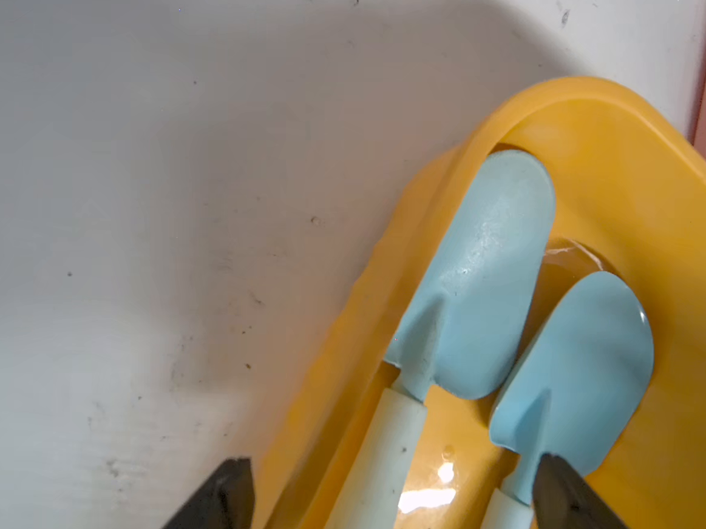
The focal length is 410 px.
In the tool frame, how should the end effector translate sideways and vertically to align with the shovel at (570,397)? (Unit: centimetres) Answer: 7.5 cm to the right / 4.6 cm down
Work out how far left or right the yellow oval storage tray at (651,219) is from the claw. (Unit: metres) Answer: 0.100 m to the right
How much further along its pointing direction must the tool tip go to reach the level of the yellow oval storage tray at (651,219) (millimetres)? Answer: 84 mm
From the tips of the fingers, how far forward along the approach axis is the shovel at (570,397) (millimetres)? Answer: 66 mm
